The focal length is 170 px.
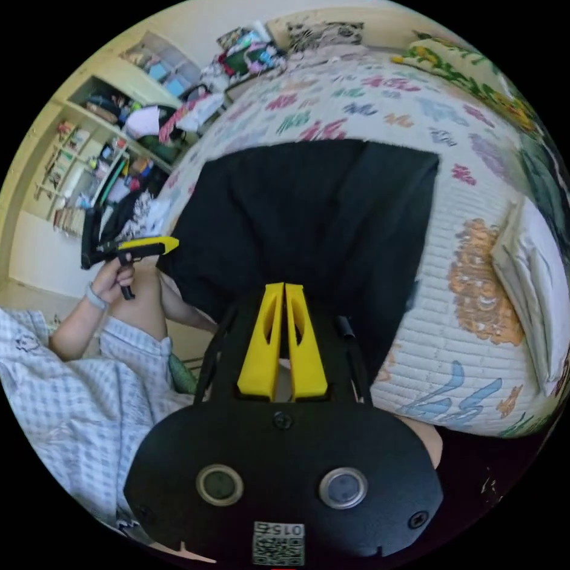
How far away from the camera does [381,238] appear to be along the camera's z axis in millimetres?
185

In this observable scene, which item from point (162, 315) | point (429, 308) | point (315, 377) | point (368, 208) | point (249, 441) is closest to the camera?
point (249, 441)

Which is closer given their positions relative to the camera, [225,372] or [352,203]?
[225,372]

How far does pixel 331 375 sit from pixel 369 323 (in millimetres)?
141

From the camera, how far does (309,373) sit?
0.207 ft

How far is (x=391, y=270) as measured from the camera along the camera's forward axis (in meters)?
0.177

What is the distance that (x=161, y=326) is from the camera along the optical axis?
384mm

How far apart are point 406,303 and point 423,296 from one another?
26 millimetres

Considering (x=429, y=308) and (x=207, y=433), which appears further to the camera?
(x=429, y=308)

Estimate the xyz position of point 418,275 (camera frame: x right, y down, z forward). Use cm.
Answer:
(16.4, -1.2, 17.1)

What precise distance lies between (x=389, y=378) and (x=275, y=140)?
0.533 metres

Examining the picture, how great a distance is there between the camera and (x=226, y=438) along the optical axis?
3.7cm

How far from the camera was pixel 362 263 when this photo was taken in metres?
0.191

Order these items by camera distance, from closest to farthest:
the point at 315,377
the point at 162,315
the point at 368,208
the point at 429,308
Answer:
the point at 315,377 → the point at 429,308 → the point at 368,208 → the point at 162,315

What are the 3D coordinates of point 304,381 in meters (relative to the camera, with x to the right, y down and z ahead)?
(0.008, 0.038, 0.060)

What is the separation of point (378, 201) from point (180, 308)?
2.050ft

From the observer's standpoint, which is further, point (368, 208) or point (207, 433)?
point (368, 208)

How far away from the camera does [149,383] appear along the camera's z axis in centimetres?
24.1

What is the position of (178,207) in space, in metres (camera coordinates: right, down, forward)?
(-0.360, -0.265, 0.479)

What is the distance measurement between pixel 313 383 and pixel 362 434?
27mm

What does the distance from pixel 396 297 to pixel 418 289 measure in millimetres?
35

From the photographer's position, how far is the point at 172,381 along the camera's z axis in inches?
11.68

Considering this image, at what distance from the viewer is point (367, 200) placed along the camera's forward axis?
200mm
